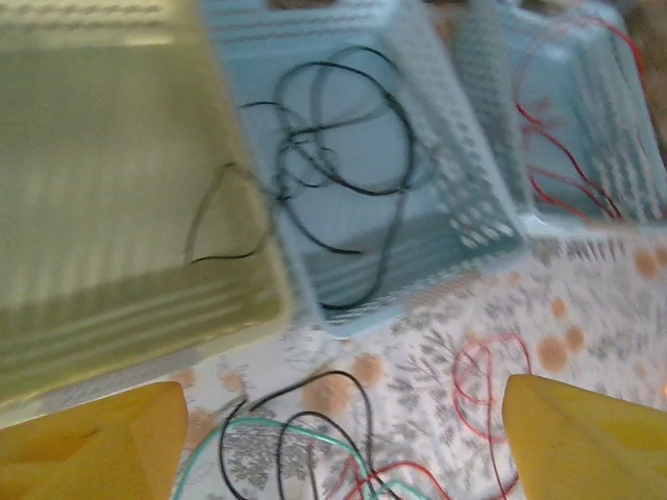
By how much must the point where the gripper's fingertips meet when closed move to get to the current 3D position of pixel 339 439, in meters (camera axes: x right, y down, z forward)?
(0.000, 0.123, 0.244)

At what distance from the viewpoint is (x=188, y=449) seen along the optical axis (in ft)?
0.976

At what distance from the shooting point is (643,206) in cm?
46.4

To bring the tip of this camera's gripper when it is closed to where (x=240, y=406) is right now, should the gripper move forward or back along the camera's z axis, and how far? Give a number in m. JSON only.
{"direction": "forward", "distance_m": 0.219}

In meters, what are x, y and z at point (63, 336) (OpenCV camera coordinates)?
(-0.194, 0.061, 0.284)

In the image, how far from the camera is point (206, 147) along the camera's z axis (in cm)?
34.7

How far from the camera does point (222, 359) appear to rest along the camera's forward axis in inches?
12.64

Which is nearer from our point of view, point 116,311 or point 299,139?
point 116,311

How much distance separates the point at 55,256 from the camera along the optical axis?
0.295 m

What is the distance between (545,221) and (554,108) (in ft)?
0.831

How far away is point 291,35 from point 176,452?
39.7 centimetres

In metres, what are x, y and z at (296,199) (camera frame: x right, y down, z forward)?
(-0.037, -0.047, 0.373)

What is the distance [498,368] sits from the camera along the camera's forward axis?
1.343ft

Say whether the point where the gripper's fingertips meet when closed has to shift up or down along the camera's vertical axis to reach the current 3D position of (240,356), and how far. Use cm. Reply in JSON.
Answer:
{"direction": "down", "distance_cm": 5.1}

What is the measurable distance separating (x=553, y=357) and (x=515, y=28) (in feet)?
1.323

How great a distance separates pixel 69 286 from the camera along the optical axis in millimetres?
293

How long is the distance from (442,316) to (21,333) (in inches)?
13.58

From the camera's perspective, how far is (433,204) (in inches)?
16.76

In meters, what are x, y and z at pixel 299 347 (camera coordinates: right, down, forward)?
(-0.032, 0.082, 0.345)

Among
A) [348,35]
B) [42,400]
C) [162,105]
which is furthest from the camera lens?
[348,35]

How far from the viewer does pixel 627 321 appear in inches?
19.33

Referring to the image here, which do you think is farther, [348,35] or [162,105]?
[348,35]

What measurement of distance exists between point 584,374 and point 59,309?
0.508 meters

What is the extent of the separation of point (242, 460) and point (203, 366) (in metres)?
0.078

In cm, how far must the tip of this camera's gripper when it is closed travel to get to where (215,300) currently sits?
25.2

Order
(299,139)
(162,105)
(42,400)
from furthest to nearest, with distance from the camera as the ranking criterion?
(299,139), (162,105), (42,400)

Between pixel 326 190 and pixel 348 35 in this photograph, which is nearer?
pixel 326 190
